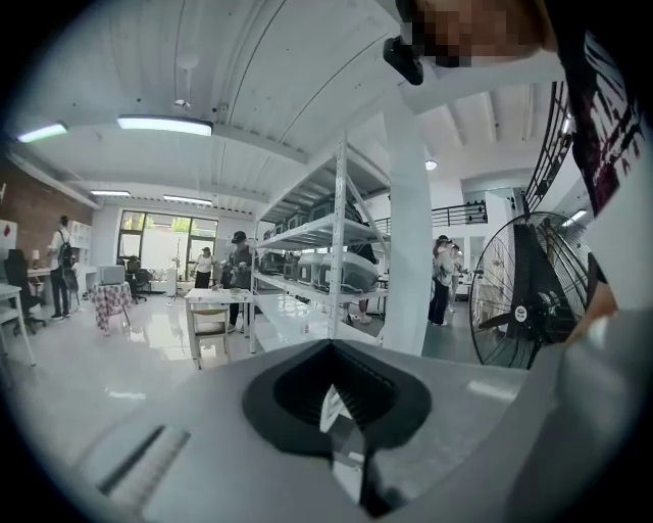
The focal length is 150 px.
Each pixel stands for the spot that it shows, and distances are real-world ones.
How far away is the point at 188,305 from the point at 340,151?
186.3cm

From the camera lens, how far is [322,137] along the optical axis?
1674 millimetres

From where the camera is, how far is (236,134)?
1.408 metres

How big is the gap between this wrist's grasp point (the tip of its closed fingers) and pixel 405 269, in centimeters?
90.7

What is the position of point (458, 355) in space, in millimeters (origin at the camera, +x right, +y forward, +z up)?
(1784, 1518, -1284)

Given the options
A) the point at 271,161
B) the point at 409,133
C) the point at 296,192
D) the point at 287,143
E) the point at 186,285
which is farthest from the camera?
the point at 186,285

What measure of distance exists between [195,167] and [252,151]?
4.116 ft

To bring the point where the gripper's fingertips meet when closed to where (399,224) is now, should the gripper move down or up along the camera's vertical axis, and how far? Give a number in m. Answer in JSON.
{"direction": "up", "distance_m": 0.296}

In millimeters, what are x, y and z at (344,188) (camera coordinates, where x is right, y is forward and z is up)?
(86, 740, 375)

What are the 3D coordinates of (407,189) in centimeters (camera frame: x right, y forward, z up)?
(51.8, 87.8, 46.9)

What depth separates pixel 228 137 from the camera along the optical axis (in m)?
1.355

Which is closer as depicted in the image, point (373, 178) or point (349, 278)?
point (349, 278)

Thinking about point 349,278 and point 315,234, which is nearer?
point 349,278

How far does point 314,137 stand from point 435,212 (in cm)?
574.1

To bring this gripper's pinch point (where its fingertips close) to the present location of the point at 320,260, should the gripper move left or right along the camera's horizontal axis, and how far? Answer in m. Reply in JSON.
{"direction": "left", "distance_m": 0.054}

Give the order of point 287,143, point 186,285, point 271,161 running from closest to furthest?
1. point 287,143
2. point 271,161
3. point 186,285

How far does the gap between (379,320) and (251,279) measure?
7.464ft

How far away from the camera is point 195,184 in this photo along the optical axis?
243.2 centimetres

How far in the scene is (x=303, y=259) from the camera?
1236mm

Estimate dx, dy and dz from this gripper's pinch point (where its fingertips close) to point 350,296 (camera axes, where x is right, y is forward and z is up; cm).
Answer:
(12.1, 73.5, -14.3)

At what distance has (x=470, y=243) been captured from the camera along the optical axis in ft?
13.844

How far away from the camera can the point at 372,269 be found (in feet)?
3.233

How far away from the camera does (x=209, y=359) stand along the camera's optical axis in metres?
1.373

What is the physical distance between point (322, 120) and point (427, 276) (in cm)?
191.8

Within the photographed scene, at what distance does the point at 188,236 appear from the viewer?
342.3 centimetres

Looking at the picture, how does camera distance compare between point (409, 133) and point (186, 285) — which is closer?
point (409, 133)

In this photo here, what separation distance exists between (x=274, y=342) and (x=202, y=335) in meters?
0.840
